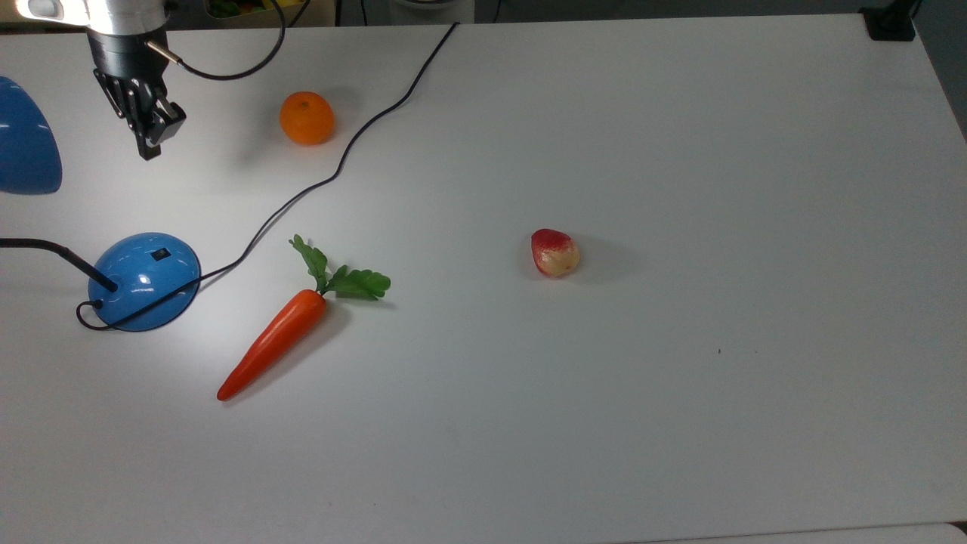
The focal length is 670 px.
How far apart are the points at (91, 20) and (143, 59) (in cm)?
5.8
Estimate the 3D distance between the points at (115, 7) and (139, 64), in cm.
6.8
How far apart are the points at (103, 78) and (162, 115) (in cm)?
9.1
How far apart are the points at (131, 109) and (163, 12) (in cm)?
12.8
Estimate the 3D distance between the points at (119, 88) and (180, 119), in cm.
7.3
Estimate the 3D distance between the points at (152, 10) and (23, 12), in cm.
11.3
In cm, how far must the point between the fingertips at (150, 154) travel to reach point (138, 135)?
3.3
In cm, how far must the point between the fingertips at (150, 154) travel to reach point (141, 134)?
4.6
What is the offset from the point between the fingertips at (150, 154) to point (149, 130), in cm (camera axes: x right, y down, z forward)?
2.8, -1.7, -5.8
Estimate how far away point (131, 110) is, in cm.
74.7
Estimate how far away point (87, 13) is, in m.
0.638
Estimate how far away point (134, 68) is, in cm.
69.2
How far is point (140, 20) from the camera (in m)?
0.656
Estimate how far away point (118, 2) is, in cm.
63.3
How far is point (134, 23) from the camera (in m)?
0.653
